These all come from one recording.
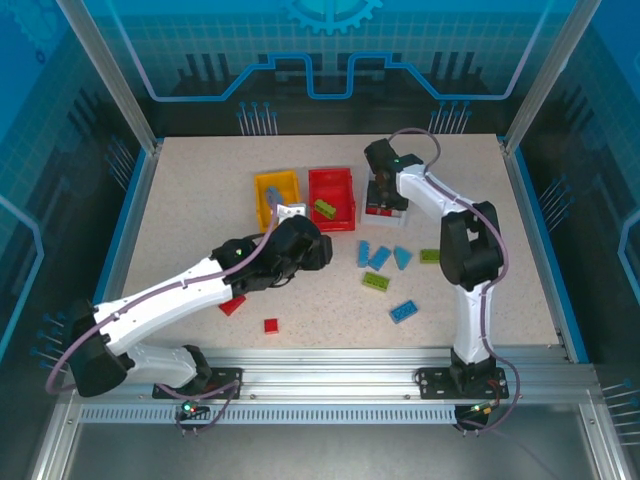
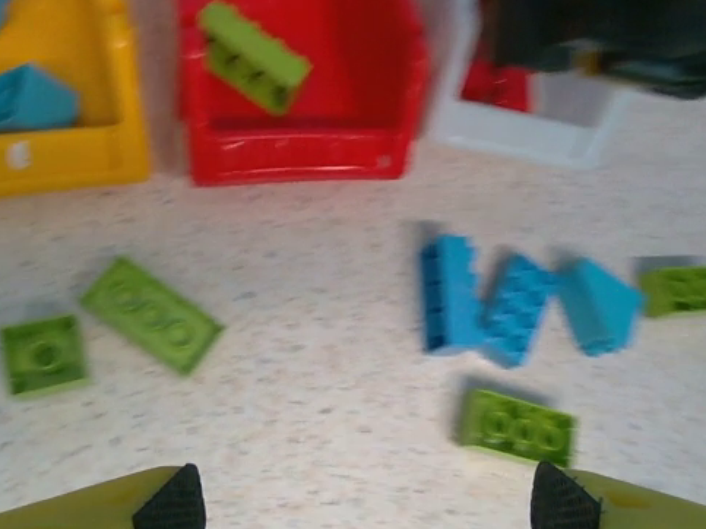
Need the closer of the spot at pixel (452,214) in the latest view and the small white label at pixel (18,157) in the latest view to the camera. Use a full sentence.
Between the spot at pixel (452,214) in the latest view and the small white label at pixel (18,157) in the latest view, the one closer to the camera is the small white label at pixel (18,157) in the latest view.
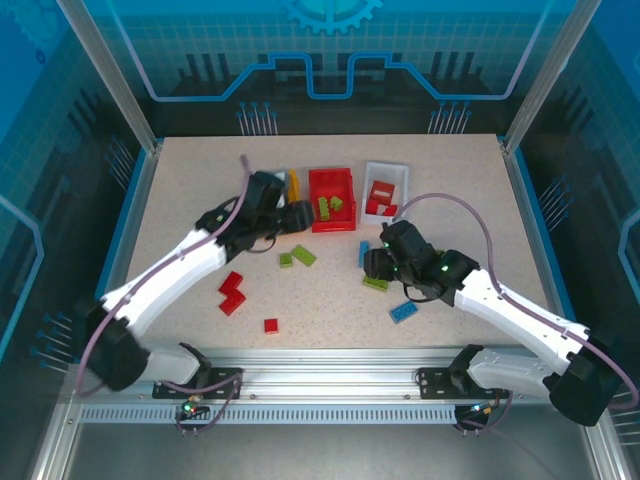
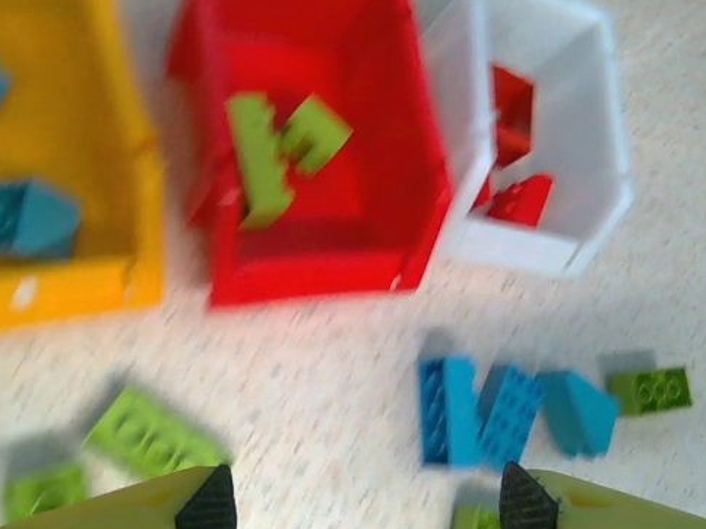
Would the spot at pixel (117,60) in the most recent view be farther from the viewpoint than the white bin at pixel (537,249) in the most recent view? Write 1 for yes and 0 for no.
0
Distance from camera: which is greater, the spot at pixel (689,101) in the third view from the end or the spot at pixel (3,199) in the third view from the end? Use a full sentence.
Depth comparison of the spot at pixel (689,101) in the third view from the end and the spot at pixel (3,199) in the third view from the end: the farther is the spot at pixel (689,101) in the third view from the end.
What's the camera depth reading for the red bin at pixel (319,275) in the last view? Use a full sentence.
Seen from the camera, the red bin at pixel (319,275) in the last view lies at a depth of 28.9 cm.
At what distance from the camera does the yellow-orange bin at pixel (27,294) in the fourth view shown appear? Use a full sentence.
Measured from the camera, the yellow-orange bin at pixel (27,294) in the fourth view shown is 23.0 cm away.
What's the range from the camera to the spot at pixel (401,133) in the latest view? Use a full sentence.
From where the picture was taken, the spot at pixel (401,133) in the latest view is about 31.4 cm away.
